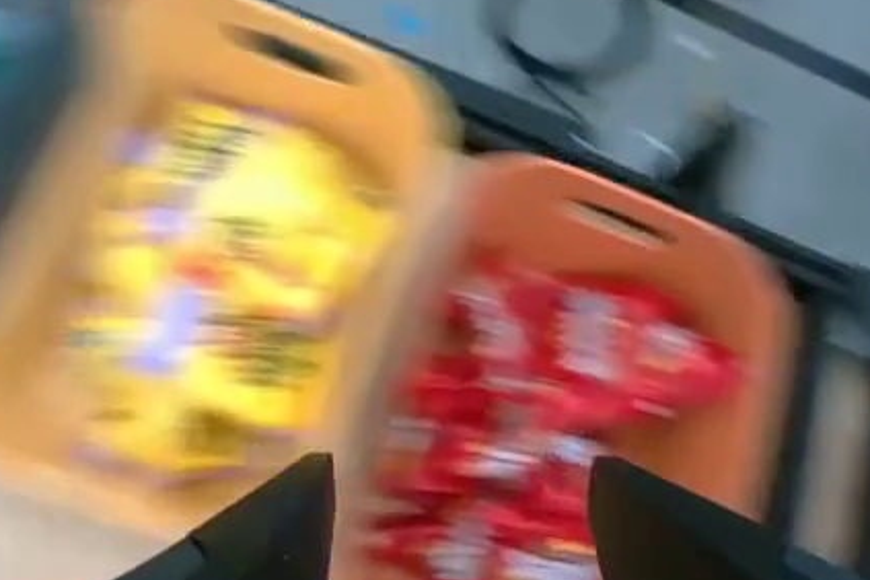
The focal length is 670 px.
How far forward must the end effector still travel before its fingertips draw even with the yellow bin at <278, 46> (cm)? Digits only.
22.1
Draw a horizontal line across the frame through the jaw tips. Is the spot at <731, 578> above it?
no
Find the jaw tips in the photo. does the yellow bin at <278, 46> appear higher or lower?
higher
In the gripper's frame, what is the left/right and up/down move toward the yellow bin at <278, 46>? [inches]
left: 2.6 and up: 3.2
